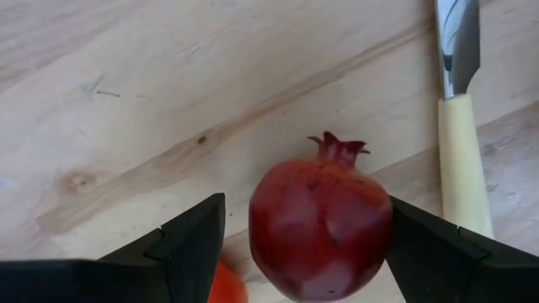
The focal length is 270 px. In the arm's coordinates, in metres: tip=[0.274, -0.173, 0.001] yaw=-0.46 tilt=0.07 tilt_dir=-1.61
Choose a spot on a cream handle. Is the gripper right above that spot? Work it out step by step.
Cream handle: pixel (463, 160)
Where the gripper would land: (296, 201)
Error right in the picture ≈ 0.062 m
Error up in the picture ≈ 0.019 m
Picture right, in the arm's axes = (cos(yaw), sin(yaw)) = (cos(-0.46), sin(-0.46)) = (0.896, -0.444)
Picture up, in the arm's axes = (-sin(yaw), cos(yaw)) = (0.444, 0.896)
Move = error right × picture right + error up × picture up = 0.062 × (0.896, -0.444) + 0.019 × (0.444, 0.896) = (0.064, -0.011) m
New position = tip + move = (0.274, -0.173) + (0.064, -0.011) = (0.338, -0.184) m
Length of the move = √(0.064² + (-0.011)²) = 0.065 m
Lined up (within 0.02 m)? 0.065 ≥ 0.02, so no
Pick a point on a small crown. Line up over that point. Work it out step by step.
Small crown: pixel (338, 151)
Where the gripper would land: (296, 201)
Error right in the picture ≈ 0.014 m
Error up in the picture ≈ 0.023 m
Picture right, in the arm's axes = (cos(yaw), sin(yaw)) = (cos(-0.46), sin(-0.46)) = (0.896, -0.444)
Picture up, in the arm's axes = (-sin(yaw), cos(yaw)) = (0.444, 0.896)
Move = error right × picture right + error up × picture up = 0.014 × (0.896, -0.444) + 0.023 × (0.444, 0.896) = (0.023, 0.014) m
New position = tip + move = (0.274, -0.173) + (0.023, 0.014) = (0.297, -0.159) m
Length of the move = √(0.023² + 0.014²) = 0.027 m
Lined up before moving (within 0.02 m)? 0.027 ≥ 0.02, so no
